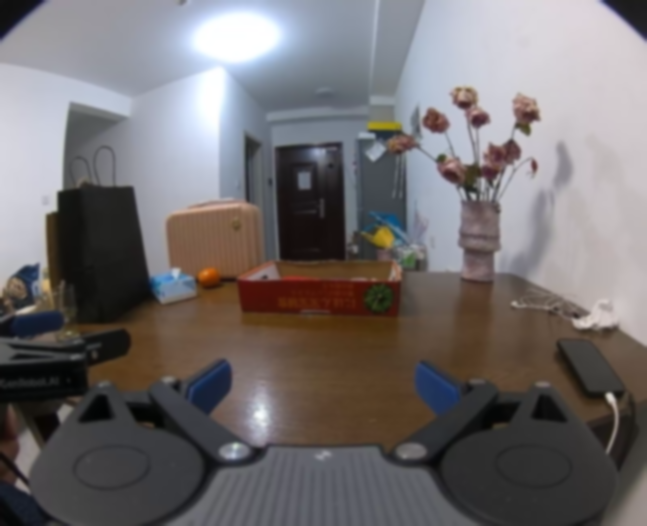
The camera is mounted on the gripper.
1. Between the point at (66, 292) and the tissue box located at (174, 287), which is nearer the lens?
the point at (66, 292)
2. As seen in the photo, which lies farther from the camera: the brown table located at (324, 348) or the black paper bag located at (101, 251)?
the black paper bag
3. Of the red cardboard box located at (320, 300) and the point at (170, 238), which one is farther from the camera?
the point at (170, 238)
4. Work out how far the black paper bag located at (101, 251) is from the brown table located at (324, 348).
roughly 54.6 centimetres
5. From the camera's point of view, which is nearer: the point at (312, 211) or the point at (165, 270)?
the point at (165, 270)
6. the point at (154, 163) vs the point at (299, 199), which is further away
the point at (299, 199)
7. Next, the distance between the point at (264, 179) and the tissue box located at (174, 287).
roughly 430.0 centimetres
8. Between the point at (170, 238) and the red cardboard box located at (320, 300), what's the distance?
roughly 60.3 centimetres
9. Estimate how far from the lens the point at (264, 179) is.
roughly 457.4 centimetres
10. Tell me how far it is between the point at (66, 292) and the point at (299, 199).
roughly 489.3 centimetres
